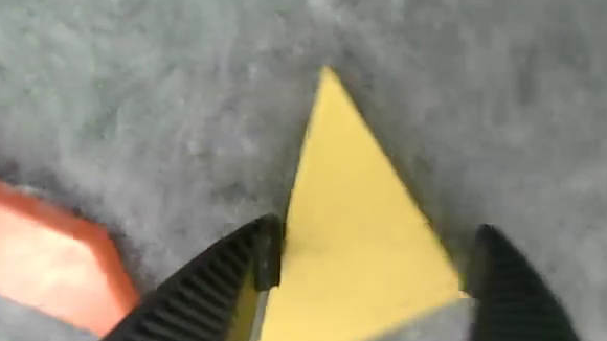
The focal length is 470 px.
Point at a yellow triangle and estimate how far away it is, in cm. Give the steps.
Location: (366, 266)
Endpoints: (287, 228), (450, 265)
Size in the image = sqrt((450 - 287)^2 + (265 - 228)^2) = 167 px
True size: about 4.2 cm
Distance from the camera = focal length * true size / size in the image = 470 * 4.2 / 167 = 11.8 cm
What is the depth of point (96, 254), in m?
0.118
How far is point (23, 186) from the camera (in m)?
0.121
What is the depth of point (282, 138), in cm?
11.4
